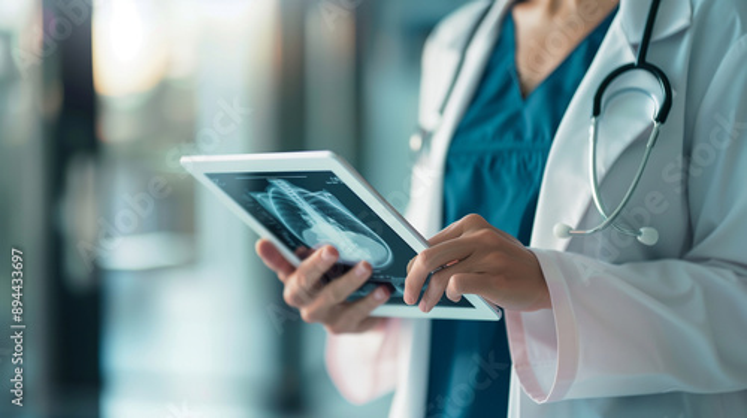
The digital tablet seen at [327, 220] appears at a camera distance of 77 cm.
The estimated length of the digital tablet seen at [327, 220] is 27 cm.
